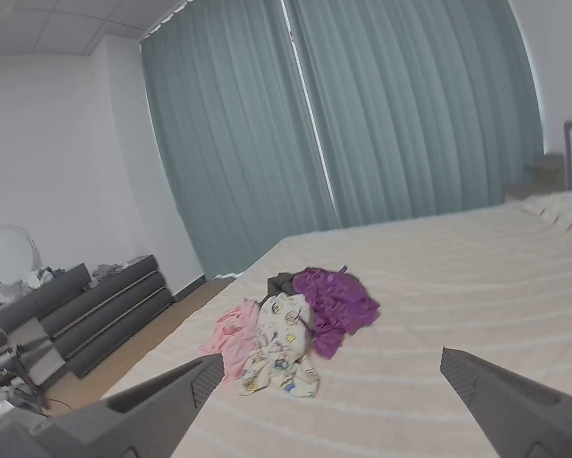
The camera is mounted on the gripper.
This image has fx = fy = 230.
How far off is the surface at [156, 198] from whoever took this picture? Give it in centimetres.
around 225.1 centimetres
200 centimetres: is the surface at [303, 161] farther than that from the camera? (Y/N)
N
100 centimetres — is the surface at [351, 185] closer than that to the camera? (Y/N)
N
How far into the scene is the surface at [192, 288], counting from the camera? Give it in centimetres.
around 244.9 centimetres
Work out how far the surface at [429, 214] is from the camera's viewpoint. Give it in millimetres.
around 1438 millimetres
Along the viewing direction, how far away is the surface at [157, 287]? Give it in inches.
around 83.1 inches
